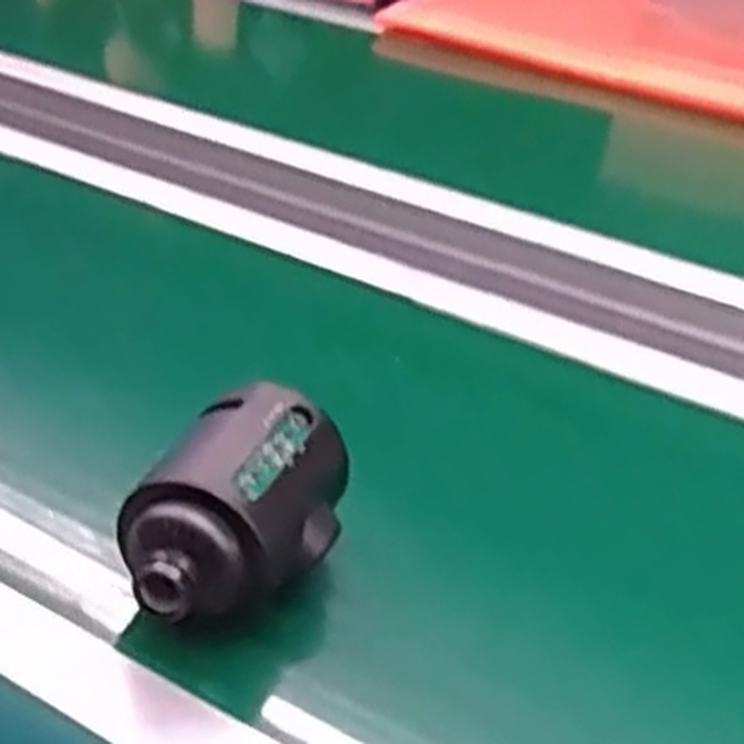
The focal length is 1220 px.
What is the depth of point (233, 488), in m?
0.521
